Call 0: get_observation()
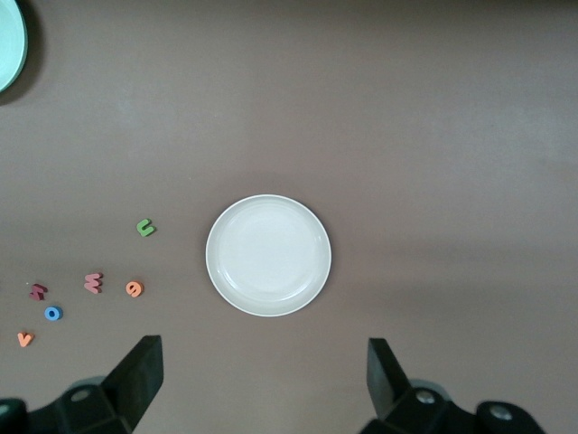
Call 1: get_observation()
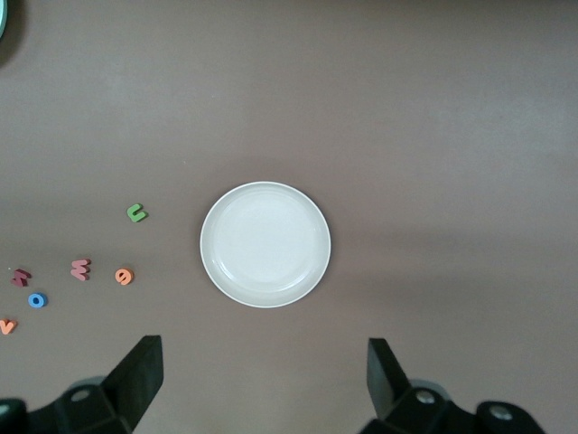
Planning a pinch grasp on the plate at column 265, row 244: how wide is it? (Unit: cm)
Around 19.9 cm across.
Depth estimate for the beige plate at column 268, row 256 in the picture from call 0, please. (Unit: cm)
Depth: 57.1 cm.
